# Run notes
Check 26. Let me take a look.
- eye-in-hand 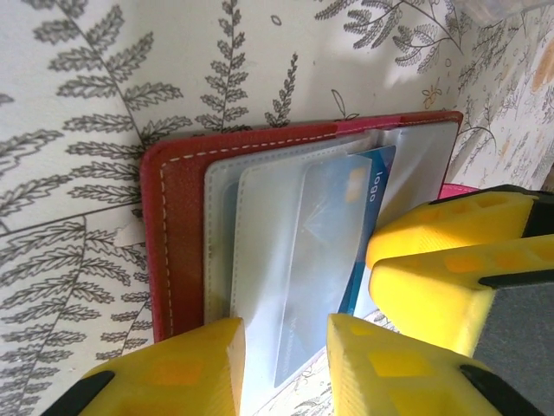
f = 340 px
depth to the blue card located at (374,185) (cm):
12.6
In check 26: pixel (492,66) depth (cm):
18.3
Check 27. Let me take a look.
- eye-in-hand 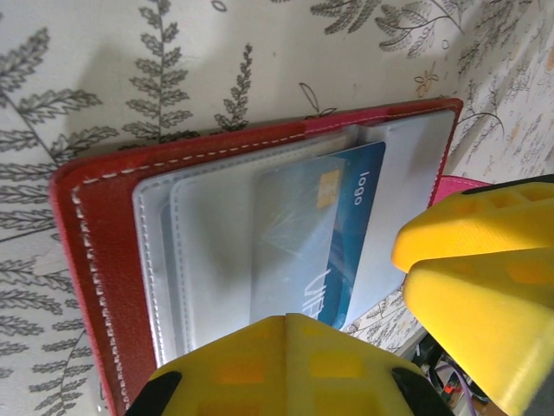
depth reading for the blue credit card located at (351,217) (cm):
11.7
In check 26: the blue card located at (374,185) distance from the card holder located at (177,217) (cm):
7.9
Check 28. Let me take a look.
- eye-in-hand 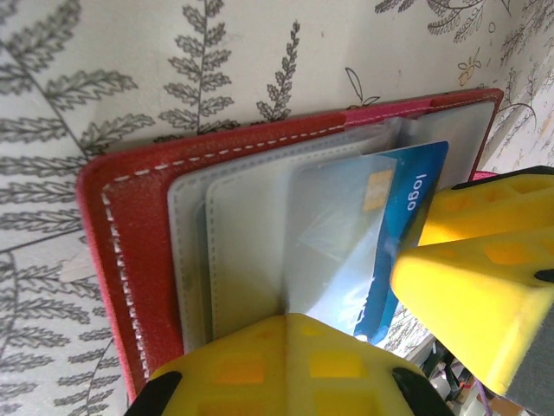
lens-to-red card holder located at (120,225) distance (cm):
5.3
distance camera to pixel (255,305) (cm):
8.2
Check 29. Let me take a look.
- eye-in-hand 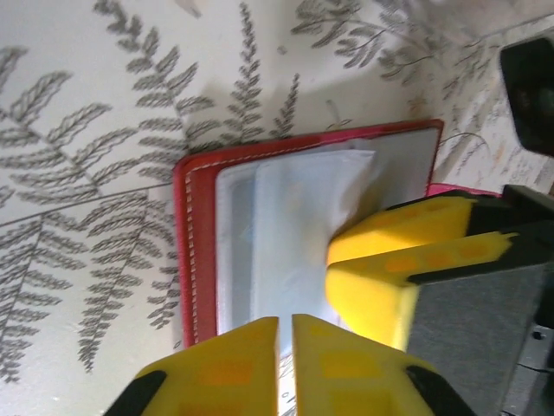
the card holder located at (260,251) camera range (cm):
12.2
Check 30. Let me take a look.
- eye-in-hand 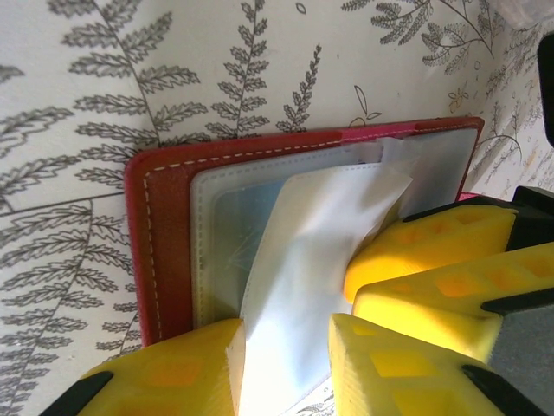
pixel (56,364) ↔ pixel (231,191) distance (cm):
5.2
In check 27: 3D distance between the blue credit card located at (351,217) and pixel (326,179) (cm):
2.4
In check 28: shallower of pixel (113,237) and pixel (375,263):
pixel (113,237)
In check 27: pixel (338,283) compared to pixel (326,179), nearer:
pixel (326,179)
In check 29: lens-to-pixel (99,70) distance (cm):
7.4
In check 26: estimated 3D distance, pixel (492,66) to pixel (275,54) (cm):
16.1
